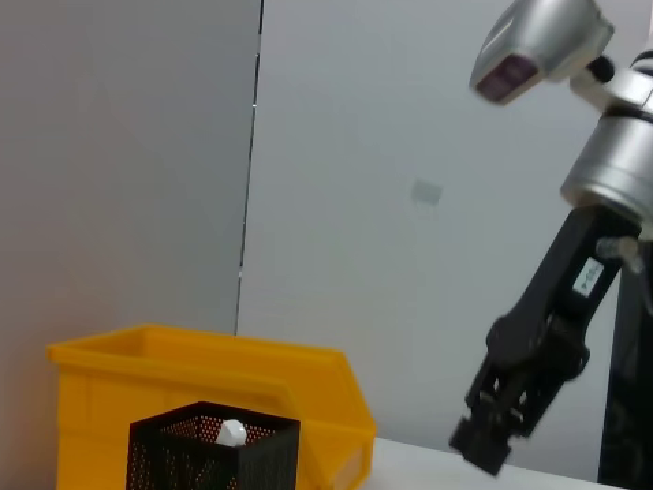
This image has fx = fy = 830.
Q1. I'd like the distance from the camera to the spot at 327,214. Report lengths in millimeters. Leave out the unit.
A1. 903

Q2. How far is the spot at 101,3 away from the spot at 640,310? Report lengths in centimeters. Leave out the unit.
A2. 110.6

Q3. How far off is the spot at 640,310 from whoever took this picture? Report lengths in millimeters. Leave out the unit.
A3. 1454

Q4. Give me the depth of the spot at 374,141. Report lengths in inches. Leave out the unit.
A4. 34.9

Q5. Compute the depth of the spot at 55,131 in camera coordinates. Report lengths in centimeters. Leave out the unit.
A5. 63.8

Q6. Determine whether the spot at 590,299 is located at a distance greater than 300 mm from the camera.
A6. yep

